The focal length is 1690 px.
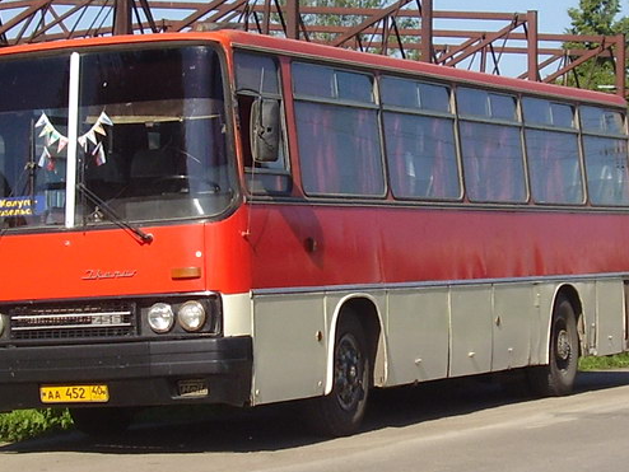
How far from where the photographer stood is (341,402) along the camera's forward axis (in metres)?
14.5

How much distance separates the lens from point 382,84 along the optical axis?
15724mm

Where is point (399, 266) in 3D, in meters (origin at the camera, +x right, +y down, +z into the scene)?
(0.77, 0.28, 15.41)

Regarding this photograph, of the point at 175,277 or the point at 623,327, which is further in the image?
the point at 623,327

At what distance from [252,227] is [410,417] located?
4.56 meters

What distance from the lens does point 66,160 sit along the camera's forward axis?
13.0 metres

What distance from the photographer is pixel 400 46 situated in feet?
143

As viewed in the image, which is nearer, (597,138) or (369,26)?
(597,138)

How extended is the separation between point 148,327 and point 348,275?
2370mm

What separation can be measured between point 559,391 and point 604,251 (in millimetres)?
2180

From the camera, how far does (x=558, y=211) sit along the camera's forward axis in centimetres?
1936

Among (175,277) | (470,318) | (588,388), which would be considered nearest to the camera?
(175,277)

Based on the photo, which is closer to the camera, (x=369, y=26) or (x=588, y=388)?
(x=588, y=388)

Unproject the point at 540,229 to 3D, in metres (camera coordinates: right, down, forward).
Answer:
(2.50, -0.07, 18.82)

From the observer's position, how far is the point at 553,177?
63.8 ft

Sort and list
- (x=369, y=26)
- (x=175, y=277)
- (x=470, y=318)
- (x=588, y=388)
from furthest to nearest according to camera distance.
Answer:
(x=369, y=26)
(x=588, y=388)
(x=470, y=318)
(x=175, y=277)

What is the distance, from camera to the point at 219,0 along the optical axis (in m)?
43.9

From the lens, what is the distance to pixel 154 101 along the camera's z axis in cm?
1285

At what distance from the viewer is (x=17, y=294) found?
42.9ft

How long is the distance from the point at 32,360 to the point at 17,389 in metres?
0.30

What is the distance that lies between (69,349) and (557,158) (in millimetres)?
8446

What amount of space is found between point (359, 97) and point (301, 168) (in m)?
1.52

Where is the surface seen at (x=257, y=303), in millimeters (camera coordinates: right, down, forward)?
(-436, 519, 12973)
